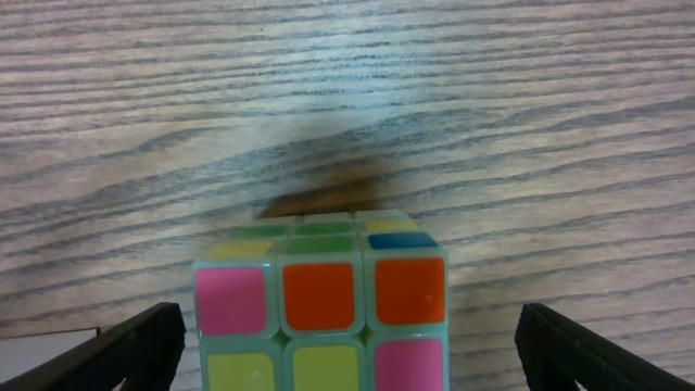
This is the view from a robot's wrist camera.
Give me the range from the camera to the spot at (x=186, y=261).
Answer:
About 13.1 centimeters from the camera.
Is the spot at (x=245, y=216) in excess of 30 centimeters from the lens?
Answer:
no
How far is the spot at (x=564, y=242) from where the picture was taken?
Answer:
About 13.1 centimeters.
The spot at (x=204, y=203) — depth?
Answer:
The camera is 12.9 centimeters from the spot at (x=204, y=203).
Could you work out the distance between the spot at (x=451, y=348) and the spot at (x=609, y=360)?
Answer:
roughly 7.8 centimeters
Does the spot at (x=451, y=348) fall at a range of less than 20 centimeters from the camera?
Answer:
yes
